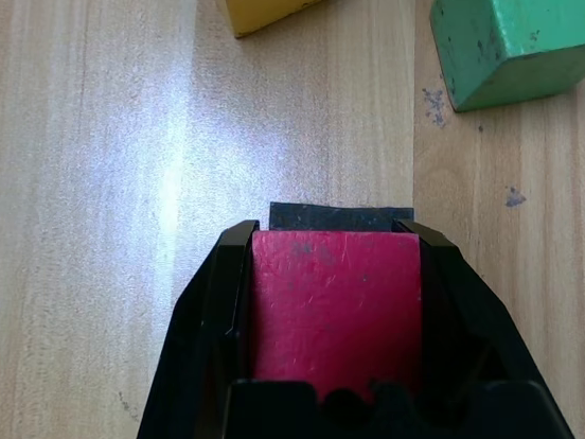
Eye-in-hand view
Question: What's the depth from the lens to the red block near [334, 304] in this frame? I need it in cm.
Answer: Approximately 10.3 centimeters.

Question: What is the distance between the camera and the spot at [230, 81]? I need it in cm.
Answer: Maybe 15.4 centimeters.

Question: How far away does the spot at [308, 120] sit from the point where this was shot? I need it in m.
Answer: Estimated at 0.152 meters.

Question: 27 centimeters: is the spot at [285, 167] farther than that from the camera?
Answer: No

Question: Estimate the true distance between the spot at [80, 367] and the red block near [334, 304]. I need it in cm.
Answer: Best guess: 9.6 centimeters.

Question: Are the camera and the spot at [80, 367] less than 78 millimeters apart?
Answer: No

